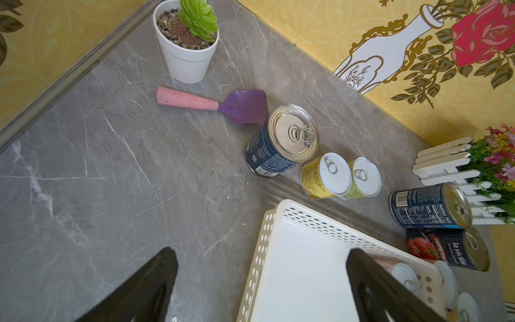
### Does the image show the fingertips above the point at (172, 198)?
no

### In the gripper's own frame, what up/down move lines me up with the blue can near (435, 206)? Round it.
down by 6 inches

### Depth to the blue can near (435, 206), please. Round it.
14 inches

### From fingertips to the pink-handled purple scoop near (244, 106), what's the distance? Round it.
12 inches

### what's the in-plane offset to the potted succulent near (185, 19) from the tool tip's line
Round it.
left by 4 inches and up by 5 inches

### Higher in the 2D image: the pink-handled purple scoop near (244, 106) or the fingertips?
the pink-handled purple scoop near (244, 106)

